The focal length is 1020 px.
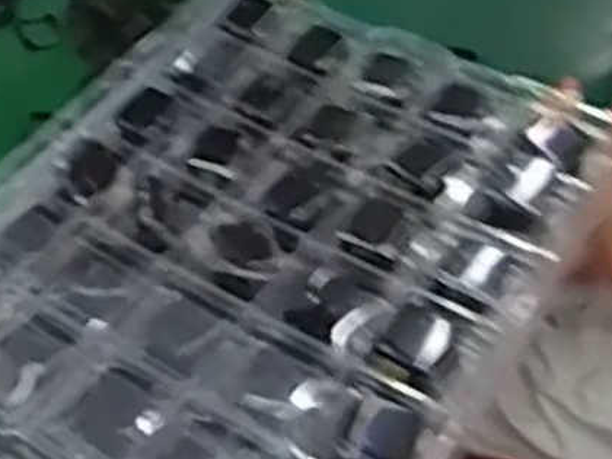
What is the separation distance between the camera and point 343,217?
0.643 meters

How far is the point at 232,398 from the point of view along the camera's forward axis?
1.832ft

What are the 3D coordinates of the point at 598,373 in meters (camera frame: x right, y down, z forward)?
(0.245, 0.129, 0.986)

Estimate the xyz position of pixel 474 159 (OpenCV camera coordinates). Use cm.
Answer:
(10.5, -4.5, 73.7)

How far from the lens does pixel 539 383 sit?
100.2cm

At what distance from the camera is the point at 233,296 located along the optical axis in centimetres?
59.5

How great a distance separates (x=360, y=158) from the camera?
2.273ft

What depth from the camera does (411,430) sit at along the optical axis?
553 millimetres

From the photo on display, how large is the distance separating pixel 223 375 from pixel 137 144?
174mm

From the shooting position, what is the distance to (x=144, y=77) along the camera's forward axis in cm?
71.9

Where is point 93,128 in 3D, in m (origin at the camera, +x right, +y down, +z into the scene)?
(-0.139, -0.068, 0.674)

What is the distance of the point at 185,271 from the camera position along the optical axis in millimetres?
604

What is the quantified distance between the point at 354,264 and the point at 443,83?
183mm

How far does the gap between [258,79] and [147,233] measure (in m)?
0.172

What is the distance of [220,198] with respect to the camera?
647 mm

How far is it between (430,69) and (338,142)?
4.04 inches

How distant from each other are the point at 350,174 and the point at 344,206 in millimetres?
43
